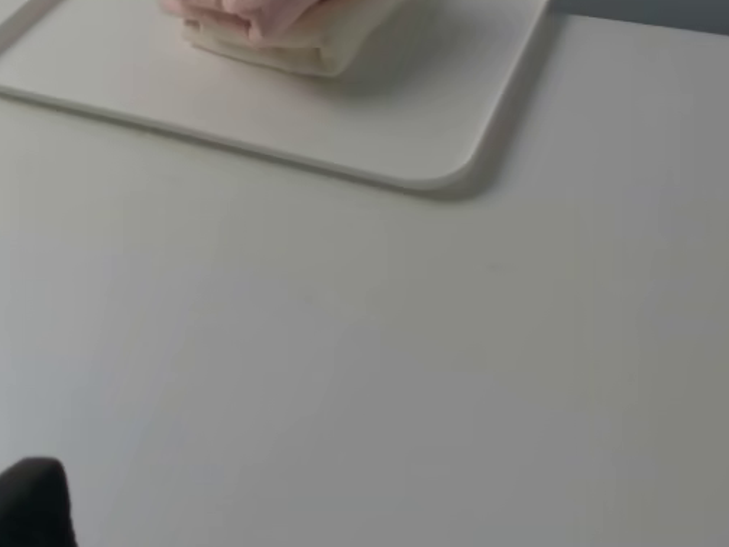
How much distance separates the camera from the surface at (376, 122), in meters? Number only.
0.575
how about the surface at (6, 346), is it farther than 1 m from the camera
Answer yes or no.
no
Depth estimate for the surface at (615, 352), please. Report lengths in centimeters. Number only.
44.4
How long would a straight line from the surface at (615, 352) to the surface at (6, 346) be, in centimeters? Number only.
30.8
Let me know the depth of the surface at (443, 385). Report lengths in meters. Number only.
0.435
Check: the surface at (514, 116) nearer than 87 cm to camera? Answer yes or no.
yes
